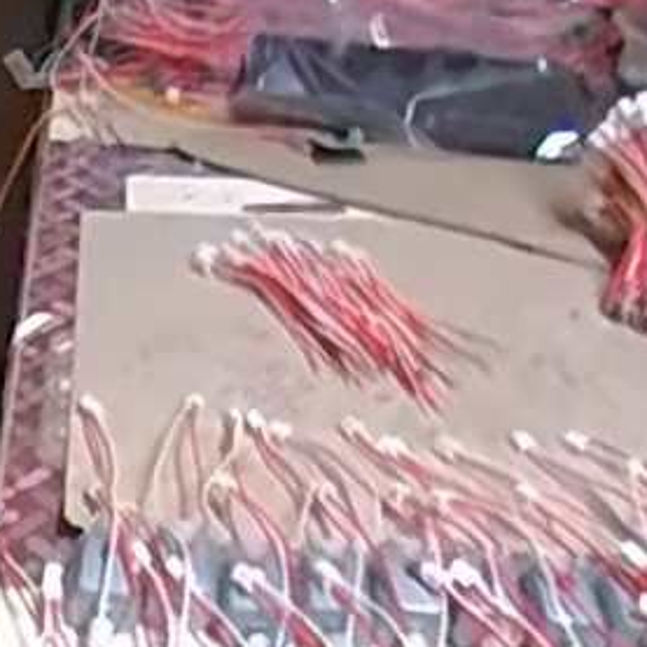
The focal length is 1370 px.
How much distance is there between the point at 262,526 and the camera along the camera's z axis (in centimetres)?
38.8

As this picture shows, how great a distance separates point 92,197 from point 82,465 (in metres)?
0.195

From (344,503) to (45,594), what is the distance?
94mm

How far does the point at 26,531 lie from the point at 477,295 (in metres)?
0.222

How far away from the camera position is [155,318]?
0.504 meters

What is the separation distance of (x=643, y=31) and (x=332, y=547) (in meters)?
0.409

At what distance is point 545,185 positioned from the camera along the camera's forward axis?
634 millimetres

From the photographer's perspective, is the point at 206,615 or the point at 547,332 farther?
the point at 547,332

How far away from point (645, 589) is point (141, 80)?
0.409 metres

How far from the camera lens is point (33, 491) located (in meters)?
0.413

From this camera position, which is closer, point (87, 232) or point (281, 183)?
point (87, 232)

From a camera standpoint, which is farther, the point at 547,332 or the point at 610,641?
the point at 547,332

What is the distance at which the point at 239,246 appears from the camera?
53.4 cm

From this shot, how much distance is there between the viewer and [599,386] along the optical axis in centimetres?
49.8

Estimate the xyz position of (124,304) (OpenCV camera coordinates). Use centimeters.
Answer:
(-7.4, -0.7, 51.1)

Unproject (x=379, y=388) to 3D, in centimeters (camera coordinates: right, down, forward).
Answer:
(1.9, 2.2, 47.9)

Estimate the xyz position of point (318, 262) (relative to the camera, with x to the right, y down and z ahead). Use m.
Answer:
(-0.002, -0.023, 0.529)

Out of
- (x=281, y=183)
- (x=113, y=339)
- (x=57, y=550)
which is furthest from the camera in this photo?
(x=281, y=183)

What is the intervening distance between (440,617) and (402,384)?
13.0 cm

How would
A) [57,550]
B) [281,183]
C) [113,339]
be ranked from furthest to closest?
[281,183]
[113,339]
[57,550]

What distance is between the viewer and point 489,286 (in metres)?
0.554

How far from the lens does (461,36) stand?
2.387ft

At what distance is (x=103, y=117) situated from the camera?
2.128 feet
